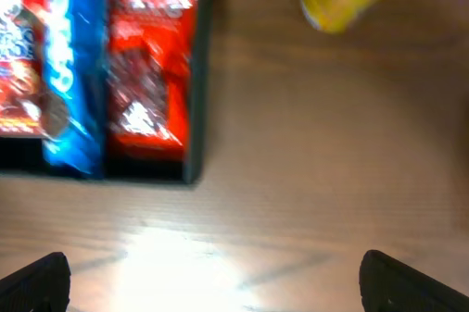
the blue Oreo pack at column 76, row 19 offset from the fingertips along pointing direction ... 17.4 cm
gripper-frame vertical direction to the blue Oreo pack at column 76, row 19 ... up
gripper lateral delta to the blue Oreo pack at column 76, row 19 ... 10.0 cm to the left
